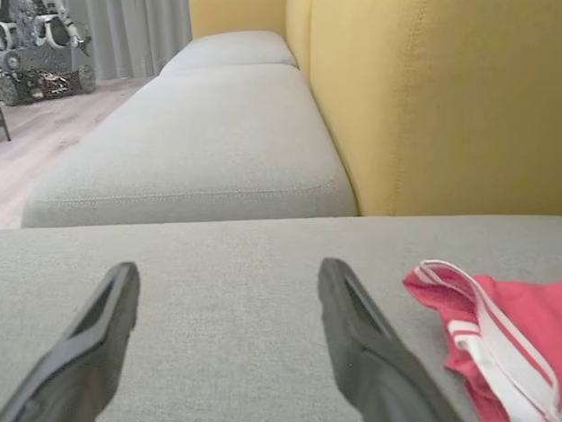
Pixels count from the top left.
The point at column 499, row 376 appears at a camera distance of 26.0 cm.
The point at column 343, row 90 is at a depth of 91.3 cm.
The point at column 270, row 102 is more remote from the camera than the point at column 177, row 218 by 38.9 cm.
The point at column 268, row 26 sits 285.2 cm from the camera.
